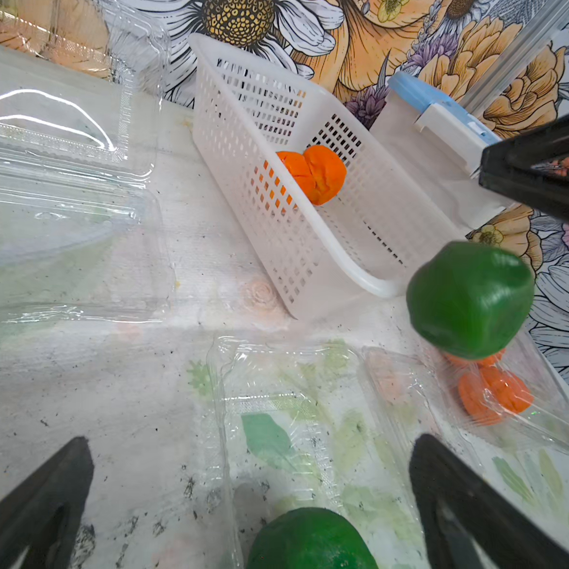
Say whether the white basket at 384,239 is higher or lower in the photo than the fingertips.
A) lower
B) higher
B
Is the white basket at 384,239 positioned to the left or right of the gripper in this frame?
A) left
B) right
B
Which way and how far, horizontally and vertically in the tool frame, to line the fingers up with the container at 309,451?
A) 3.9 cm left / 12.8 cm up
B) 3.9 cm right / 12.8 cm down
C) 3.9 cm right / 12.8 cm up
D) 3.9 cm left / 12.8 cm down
B
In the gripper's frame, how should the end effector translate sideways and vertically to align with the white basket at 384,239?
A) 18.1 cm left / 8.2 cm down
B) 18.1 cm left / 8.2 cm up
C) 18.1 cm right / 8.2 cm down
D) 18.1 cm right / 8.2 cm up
C
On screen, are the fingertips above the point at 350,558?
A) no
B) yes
B
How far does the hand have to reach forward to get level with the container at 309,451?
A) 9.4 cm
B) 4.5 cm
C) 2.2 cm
A
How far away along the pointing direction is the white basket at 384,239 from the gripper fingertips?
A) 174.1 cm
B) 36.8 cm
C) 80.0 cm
B
